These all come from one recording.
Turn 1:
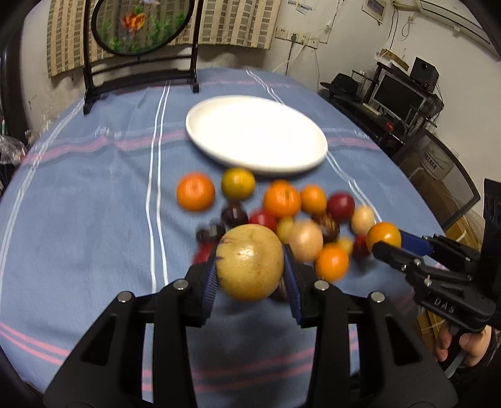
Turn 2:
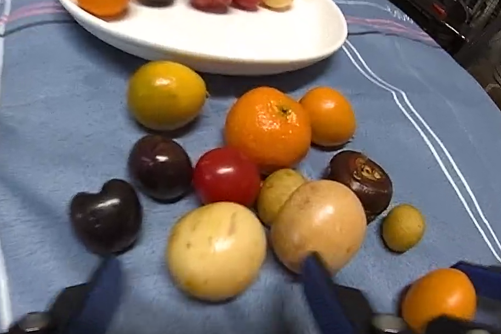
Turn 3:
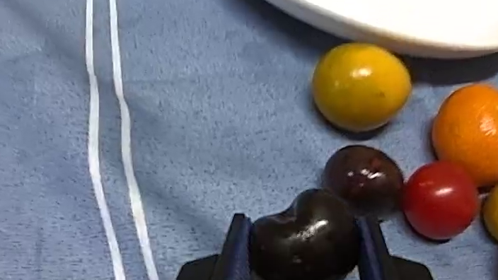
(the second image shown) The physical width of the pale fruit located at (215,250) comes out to 39 millimetres.
